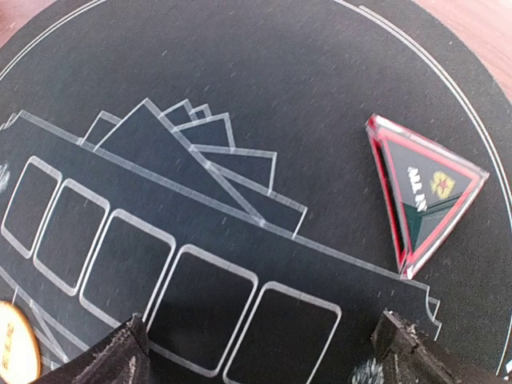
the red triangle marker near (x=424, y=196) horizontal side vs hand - right
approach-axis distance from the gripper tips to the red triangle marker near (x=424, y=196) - 3.0 cm
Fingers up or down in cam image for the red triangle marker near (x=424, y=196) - up
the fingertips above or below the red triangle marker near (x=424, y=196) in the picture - below
